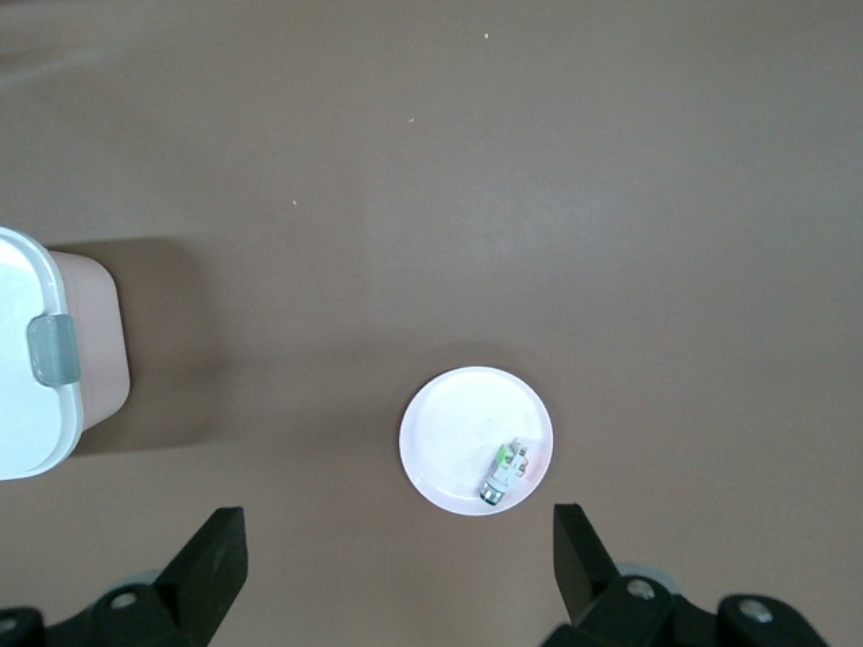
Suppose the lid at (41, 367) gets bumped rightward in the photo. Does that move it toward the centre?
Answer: yes
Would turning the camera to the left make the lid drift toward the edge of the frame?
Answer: no
